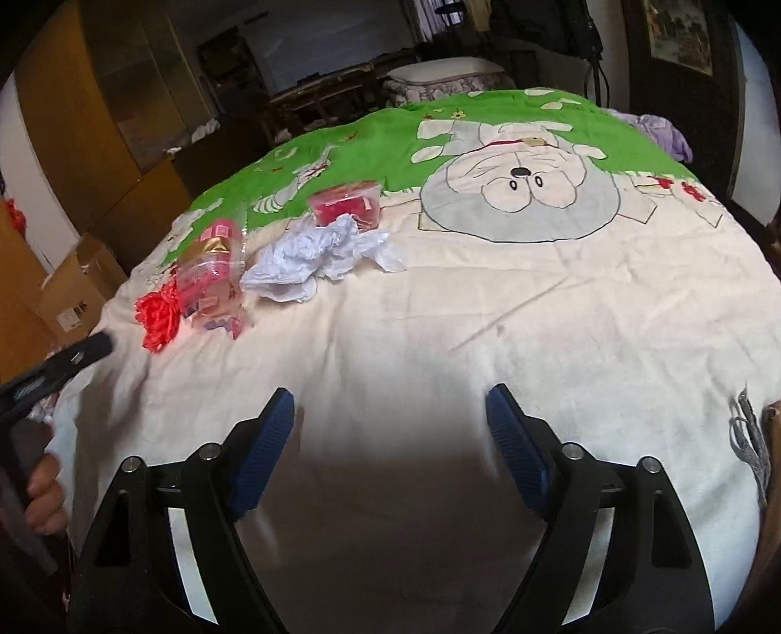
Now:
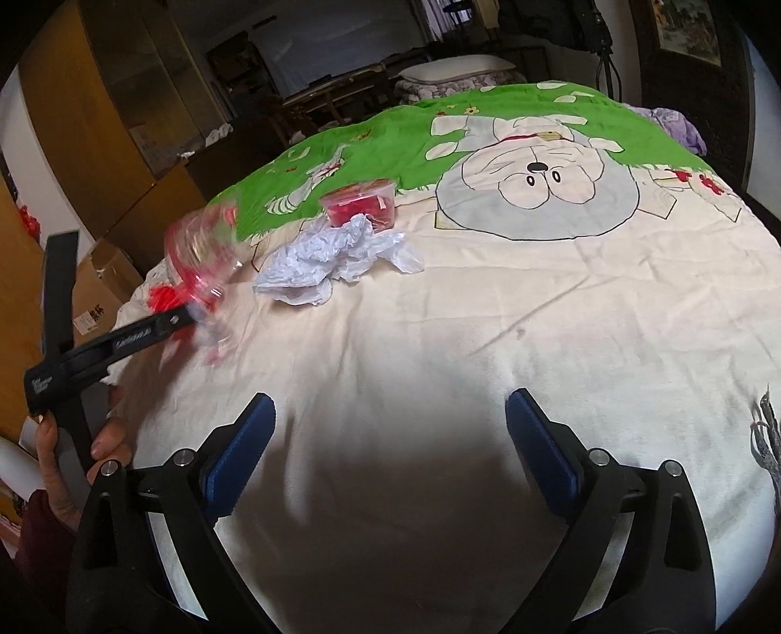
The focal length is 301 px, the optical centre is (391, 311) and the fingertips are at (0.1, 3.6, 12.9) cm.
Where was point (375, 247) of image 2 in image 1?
[360, 246]
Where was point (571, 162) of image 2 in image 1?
[554, 167]
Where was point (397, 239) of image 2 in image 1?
[381, 239]
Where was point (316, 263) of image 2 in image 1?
[302, 261]
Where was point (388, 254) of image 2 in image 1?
[372, 254]
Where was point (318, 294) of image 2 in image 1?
[304, 292]
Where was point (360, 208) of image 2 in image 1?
[346, 209]
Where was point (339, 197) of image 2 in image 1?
[325, 197]
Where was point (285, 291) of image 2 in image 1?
[272, 288]
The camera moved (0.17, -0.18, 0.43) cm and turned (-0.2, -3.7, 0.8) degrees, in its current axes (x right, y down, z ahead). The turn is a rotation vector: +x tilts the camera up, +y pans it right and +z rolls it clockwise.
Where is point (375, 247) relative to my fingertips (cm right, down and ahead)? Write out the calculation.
Same point in image 1: (360, 246)
Lens distortion: small
Corrected for the turn = (360, 246) rotated by (0.2, 3.7, -0.8) degrees = (379, 246)
Shift in x = 379 - 375 = 4 px, too small to triangulate
Depth by eye ≈ 16.5 cm
Right of the camera = (x - centre x) * depth / focal length = (375 - 391) * 16.5 / 301 = -0.9 cm
Down from the camera = (y - centre y) * depth / focal length = (247 - 311) * 16.5 / 301 = -3.5 cm
From the fingertips = (right, down, depth) - fingertips = (-0.9, -3.5, 16.5) - (0.1, 3.6, 12.9) = (-1.0, -7.1, 3.6) cm
Is that point where the fingertips would close? no
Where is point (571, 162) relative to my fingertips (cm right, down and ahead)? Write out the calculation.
Same point in image 1: (554, 167)
Lens distortion: too large to triangulate
Depth by eye ≈ 20.2 cm
Right of the camera ≈ 15.5 cm
Down from the camera ≈ -12.9 cm
From the fingertips = (right, down, depth) - fingertips = (15.5, -12.9, 20.2) - (0.1, 3.6, 12.9) = (15.4, -16.5, 7.3) cm
Is that point where the fingertips would close? no
